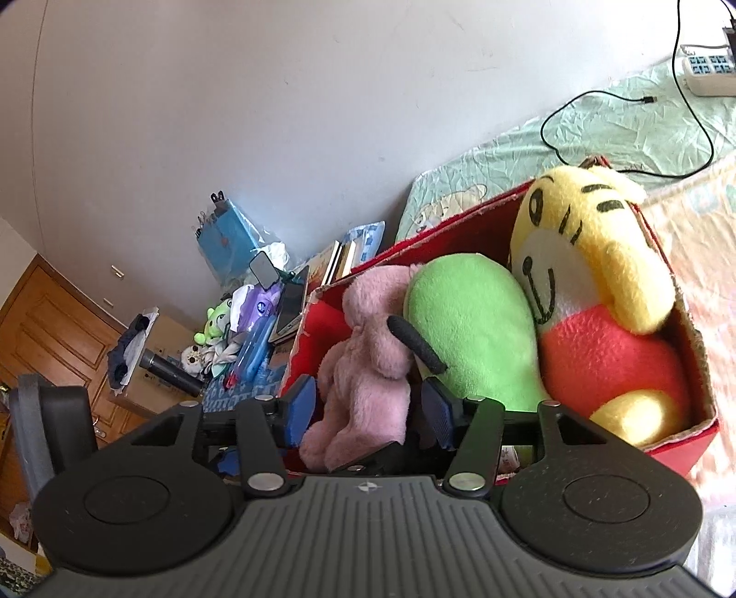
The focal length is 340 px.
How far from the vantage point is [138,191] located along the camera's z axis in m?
0.906

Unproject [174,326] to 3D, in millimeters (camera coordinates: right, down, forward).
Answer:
(-728, 98, 1125)

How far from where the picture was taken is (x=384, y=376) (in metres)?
0.192

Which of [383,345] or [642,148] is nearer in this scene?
[383,345]

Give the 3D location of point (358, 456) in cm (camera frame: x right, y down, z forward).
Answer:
(-0.7, 8.7, 17.7)

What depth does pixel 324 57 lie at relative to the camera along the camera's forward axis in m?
0.521

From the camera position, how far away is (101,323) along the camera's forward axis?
1905 millimetres

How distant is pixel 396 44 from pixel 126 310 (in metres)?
2.069

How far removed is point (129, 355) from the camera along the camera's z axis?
38.74 inches

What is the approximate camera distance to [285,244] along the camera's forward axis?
0.947m

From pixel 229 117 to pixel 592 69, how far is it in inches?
29.62

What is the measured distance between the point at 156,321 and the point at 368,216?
2.798ft

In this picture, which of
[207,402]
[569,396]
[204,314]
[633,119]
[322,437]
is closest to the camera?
[569,396]

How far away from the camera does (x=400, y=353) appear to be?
0.187 m

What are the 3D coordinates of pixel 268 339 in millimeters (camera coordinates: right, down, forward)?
(-207, 80, 675)

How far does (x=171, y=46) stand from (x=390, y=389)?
0.834 m

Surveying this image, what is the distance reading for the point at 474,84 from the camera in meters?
0.506

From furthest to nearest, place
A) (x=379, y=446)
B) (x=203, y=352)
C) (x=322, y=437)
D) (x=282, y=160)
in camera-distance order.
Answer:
(x=203, y=352)
(x=282, y=160)
(x=322, y=437)
(x=379, y=446)

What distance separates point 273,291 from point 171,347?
571mm

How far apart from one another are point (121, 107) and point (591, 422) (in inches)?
43.49

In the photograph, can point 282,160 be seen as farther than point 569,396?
Yes

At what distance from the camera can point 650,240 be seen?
0.404 feet

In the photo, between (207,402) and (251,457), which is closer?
(251,457)
